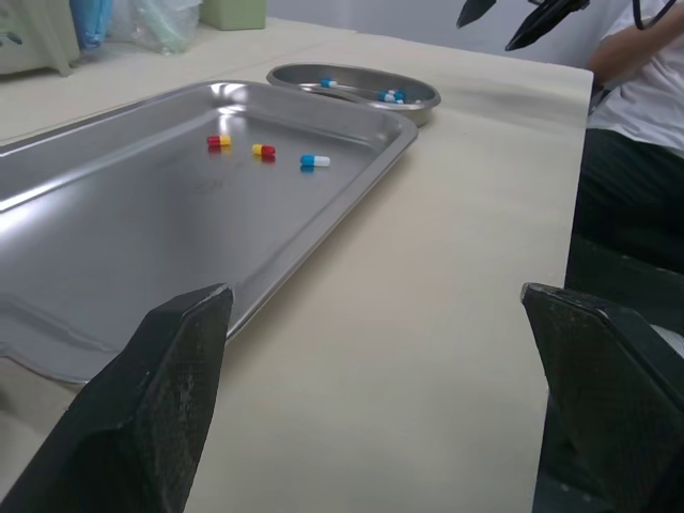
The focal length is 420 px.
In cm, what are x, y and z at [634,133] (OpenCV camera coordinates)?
(73.9, -31.5, 107.1)

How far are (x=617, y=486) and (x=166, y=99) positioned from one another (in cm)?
38.9

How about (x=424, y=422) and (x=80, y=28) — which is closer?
(x=424, y=422)

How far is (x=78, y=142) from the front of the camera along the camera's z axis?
294 millimetres

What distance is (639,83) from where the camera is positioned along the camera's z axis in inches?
44.28

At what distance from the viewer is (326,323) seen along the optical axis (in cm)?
18.8

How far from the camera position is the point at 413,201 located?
28.2 centimetres

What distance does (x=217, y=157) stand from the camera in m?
0.322

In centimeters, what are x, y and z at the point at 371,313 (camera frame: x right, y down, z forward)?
(1.2, 2.6, 19.5)

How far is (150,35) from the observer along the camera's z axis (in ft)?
1.856

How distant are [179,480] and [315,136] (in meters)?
0.330

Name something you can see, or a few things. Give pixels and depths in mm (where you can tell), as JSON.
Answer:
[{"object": "tray", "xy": [129, 236]}, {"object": "white shirt", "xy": [641, 96], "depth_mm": 1096}]

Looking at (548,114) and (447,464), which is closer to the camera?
(447,464)

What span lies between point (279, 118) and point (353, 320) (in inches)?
10.23

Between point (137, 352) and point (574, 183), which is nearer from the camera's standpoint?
point (137, 352)

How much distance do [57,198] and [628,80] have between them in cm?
139.5

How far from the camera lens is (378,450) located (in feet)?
0.465

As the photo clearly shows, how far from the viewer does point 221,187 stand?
0.287 metres
